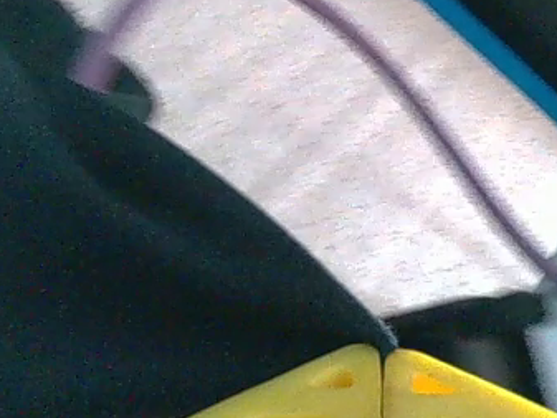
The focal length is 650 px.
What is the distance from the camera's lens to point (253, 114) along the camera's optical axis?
52.4cm

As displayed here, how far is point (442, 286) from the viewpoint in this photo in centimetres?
50.6

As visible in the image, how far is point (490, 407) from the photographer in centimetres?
7.2

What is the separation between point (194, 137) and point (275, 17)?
6.01 inches

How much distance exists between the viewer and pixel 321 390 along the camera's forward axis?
80mm

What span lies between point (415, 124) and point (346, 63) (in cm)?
8.4

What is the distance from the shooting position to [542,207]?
57.2 cm

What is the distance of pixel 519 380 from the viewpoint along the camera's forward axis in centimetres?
20.0

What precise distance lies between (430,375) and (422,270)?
43.7cm

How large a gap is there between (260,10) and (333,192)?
0.606ft

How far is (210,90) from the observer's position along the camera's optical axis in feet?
1.712

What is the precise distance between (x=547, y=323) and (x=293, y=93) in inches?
14.86

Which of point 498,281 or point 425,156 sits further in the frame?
point 425,156

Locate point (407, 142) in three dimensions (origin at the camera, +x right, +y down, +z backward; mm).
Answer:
(114, -58, -558)

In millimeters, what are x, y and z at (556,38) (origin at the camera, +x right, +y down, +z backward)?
(287, -176, -623)

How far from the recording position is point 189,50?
0.531 metres

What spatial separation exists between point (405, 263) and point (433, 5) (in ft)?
1.009

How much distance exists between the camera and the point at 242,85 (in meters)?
0.532

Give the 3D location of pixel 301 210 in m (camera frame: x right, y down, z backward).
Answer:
(0.019, 0.001, -0.499)
